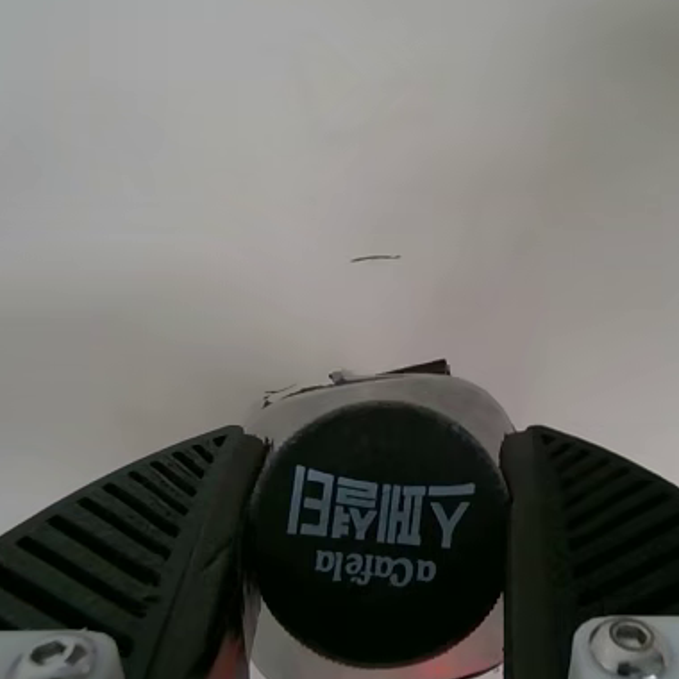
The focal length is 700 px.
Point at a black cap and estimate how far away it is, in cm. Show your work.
Position in the image: (379, 510)
Edges: (379, 402), (379, 665)
Size in pixels = 665 − 402 = 263 px
True size ≈ 3.8 cm
Depth = focal length × true size ÷ size in pixels = 700 × 3.8 ÷ 263 = 10.1 cm
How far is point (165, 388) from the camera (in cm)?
31.0
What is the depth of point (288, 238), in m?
0.331
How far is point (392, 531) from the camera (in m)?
0.103
